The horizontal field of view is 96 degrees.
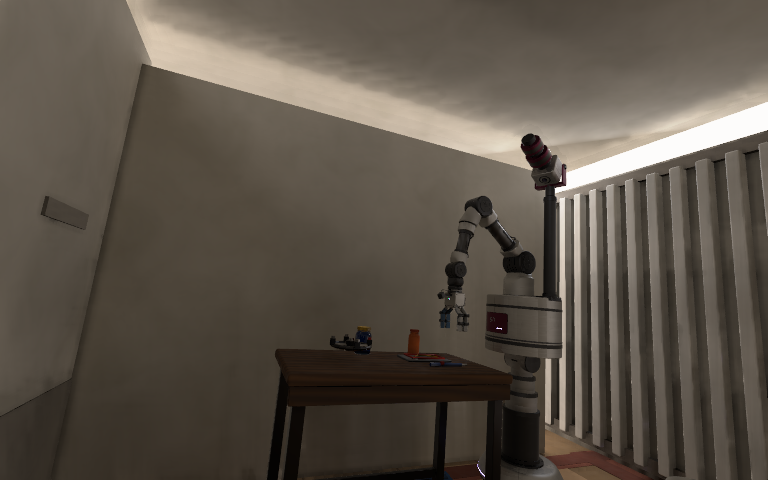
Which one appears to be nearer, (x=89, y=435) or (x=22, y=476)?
(x=22, y=476)

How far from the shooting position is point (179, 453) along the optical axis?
180.1 centimetres

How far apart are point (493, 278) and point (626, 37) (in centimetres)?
167.6

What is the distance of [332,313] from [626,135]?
2755 mm

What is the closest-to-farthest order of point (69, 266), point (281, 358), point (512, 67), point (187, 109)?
point (281, 358) < point (69, 266) < point (187, 109) < point (512, 67)

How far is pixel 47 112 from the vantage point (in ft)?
3.916

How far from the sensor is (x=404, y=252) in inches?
95.54

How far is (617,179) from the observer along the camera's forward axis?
2861 millimetres

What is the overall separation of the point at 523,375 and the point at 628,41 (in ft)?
6.110

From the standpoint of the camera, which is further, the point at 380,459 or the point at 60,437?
the point at 380,459

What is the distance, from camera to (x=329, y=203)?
89.27 inches

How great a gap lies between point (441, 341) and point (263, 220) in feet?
4.773

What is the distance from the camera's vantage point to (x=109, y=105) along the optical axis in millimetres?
1643

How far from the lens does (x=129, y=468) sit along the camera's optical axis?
171.7 centimetres

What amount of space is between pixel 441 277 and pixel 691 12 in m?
1.934

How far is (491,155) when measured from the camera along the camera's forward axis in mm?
3445

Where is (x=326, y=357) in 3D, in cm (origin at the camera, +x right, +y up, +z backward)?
(-23.8, -48.6, -143.2)

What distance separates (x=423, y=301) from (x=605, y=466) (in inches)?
70.18

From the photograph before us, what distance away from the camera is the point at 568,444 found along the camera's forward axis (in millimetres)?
2876

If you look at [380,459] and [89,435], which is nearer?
[89,435]

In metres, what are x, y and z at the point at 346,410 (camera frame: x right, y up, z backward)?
(-0.232, -1.057, -2.145)

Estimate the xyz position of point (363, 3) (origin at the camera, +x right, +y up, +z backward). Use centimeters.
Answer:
(-10.6, 122.3, -179.0)

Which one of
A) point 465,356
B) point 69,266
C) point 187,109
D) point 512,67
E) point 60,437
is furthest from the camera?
point 465,356
